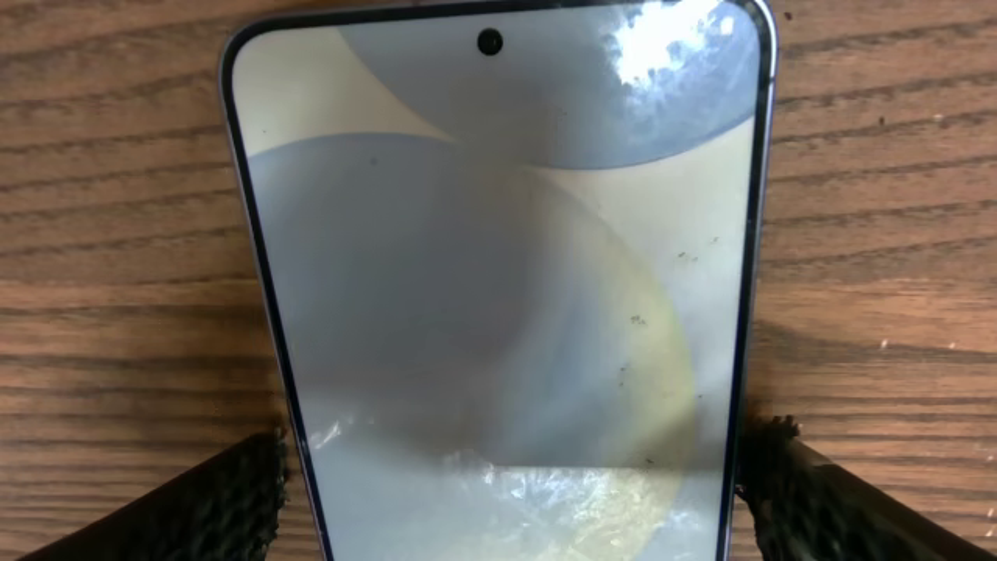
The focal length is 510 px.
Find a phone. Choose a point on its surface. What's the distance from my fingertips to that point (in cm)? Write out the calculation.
Where the fingertips would meet: pixel (494, 460), depth ≈ 9.5 cm
Phone: pixel (500, 150), depth ≈ 7.4 cm
Ahead = object depth - fingertip depth = 7.4 - 9.5 = -2.1 cm
Right of the fingertips ≈ 0.1 cm
Down from the fingertips ≈ -5.3 cm
Straight-line distance = √(ahead² + right² + down²) = √((-2.1)² + 0.1² + (-5.3)²) = 5.7 cm
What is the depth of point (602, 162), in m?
0.073
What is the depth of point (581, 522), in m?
0.094
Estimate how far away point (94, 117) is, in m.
0.077
